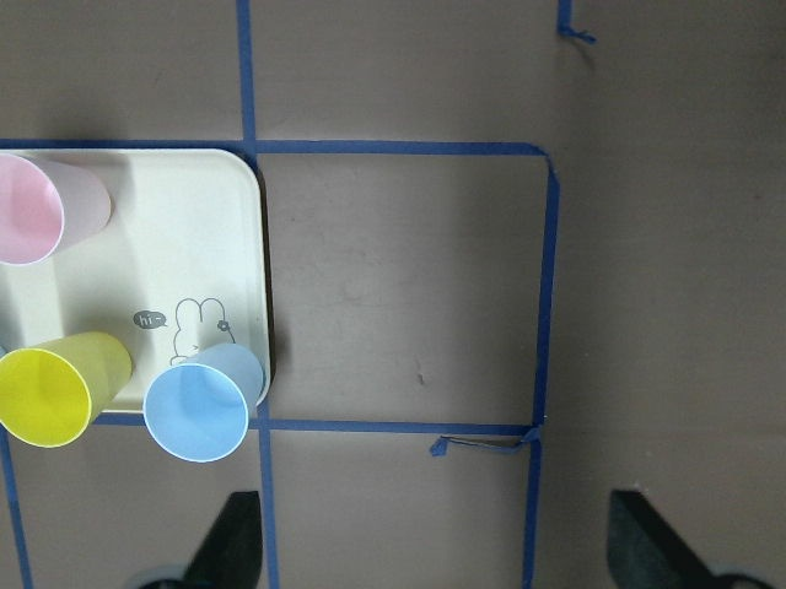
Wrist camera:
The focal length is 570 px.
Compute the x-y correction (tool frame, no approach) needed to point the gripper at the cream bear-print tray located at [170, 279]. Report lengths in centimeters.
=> Left by 19.9 centimeters, up by 3.9 centimeters
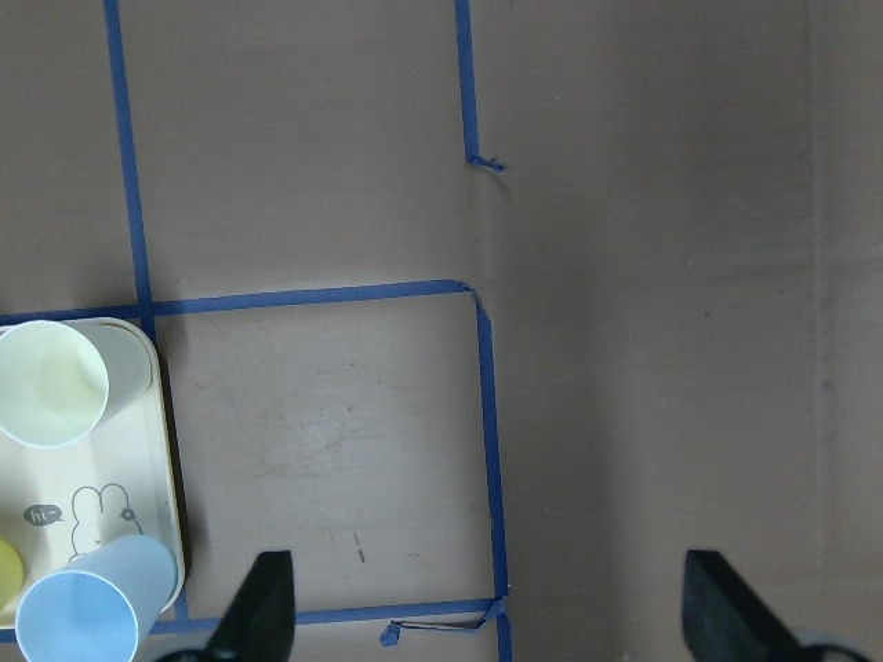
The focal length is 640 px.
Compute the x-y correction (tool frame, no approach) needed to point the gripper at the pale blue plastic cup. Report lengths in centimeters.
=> Left by 26.0 centimeters, down by 16.7 centimeters
